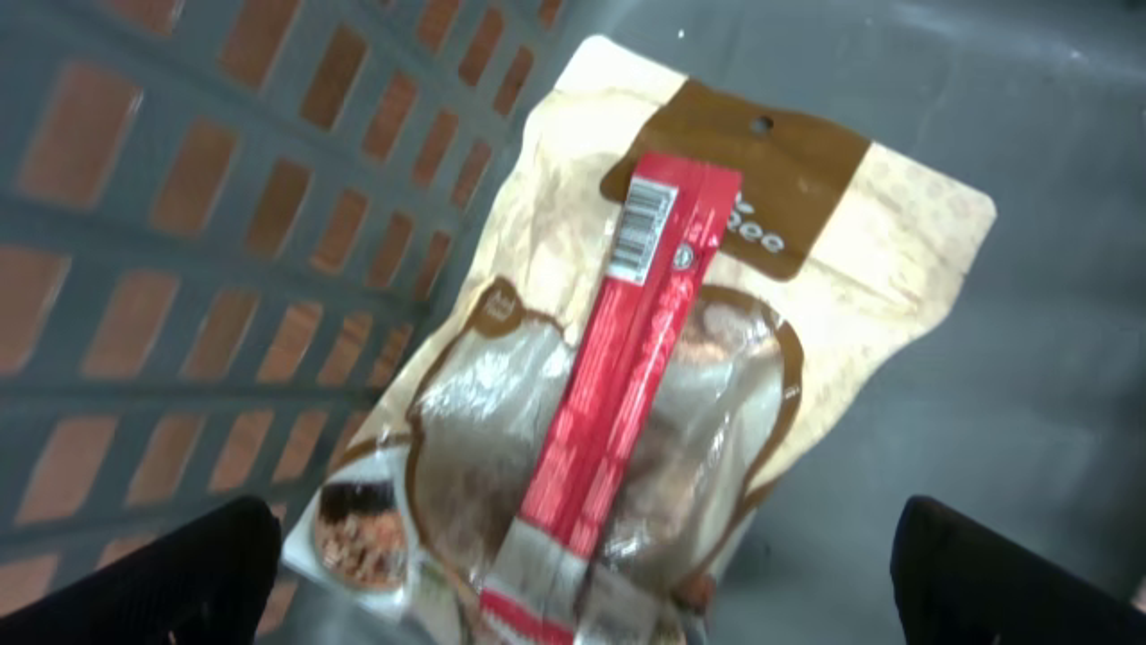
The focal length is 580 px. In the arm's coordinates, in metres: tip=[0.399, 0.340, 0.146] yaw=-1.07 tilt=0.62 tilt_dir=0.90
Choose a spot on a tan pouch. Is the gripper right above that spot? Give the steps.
Tan pouch: at (486, 412)
Where the gripper would land: (648, 464)
Error right in the image ≈ -0.059 m
Error up in the image ≈ 0.014 m
Image right, in the arm's axes = (cos(yaw), sin(yaw)) = (cos(-1.07), sin(-1.07)) = (0.480, -0.877)
Image up, in the arm's axes = (-sin(yaw), cos(yaw)) = (0.877, 0.480)
Move = error right · image right + error up · image up = -0.059 · (0.480, -0.877) + 0.014 · (0.877, 0.480) = (-0.016, 0.058) m
Goal = tip + move = (0.399, 0.340) + (-0.016, 0.058) = (0.383, 0.398) m
Length of the move = √((-0.016)² + 0.058²) = 0.060 m
Lined up (within 0.02 m)? 0.060 ≥ 0.02, so no
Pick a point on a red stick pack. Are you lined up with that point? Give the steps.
Red stick pack: at (618, 395)
Where the gripper would land: (648, 464)
Error right in the image ≈ -0.009 m
Error up in the image ≈ 0.022 m
Image right, in the arm's axes = (cos(yaw), sin(yaw)) = (cos(-1.07), sin(-1.07)) = (0.480, -0.877)
Image up, in the arm's axes = (-sin(yaw), cos(yaw)) = (0.877, 0.480)
Move = error right · image right + error up · image up = -0.009 · (0.480, -0.877) + 0.022 · (0.877, 0.480) = (0.015, 0.018) m
Goal = tip + move = (0.399, 0.340) + (0.015, 0.018) = (0.414, 0.358) m
Length of the move = √(0.015² + 0.018²) = 0.023 m
Lined up (within 0.02 m)? 0.023 ≥ 0.02, so no
